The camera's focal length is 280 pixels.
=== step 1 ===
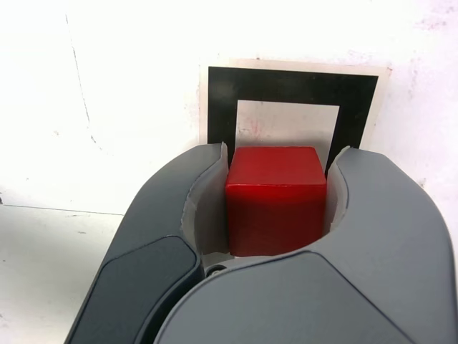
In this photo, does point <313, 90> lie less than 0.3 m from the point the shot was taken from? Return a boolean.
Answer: true
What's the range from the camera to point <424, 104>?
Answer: 0.164 m
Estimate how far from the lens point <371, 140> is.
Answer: 0.176 m
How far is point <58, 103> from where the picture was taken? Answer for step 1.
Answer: 0.177 m
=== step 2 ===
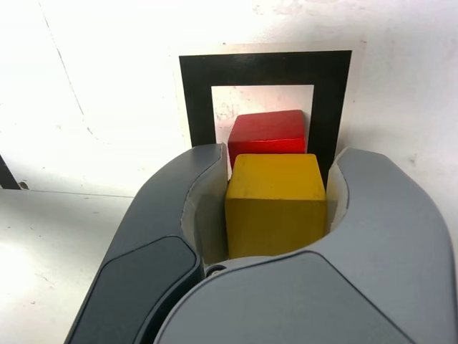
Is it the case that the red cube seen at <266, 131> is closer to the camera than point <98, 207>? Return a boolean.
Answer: true
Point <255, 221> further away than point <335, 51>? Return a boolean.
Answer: false
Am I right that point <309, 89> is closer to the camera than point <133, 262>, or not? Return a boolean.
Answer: false
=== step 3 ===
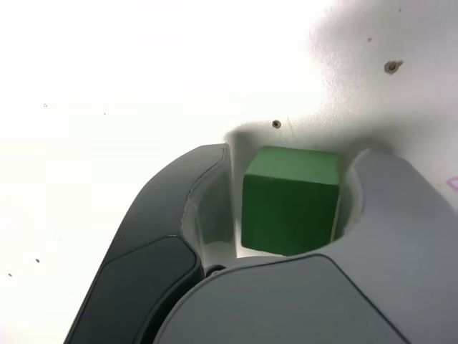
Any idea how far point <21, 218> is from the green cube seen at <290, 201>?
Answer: 0.248 m
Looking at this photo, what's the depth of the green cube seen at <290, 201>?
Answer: 0.114 m
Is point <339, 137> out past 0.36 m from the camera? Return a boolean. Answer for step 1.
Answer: false
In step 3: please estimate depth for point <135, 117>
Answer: 0.170 m
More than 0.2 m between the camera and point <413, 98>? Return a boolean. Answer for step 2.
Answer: false
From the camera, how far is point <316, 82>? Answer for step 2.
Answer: 0.162 m
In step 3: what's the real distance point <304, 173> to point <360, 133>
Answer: 0.042 m
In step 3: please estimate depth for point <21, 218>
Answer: 0.246 m
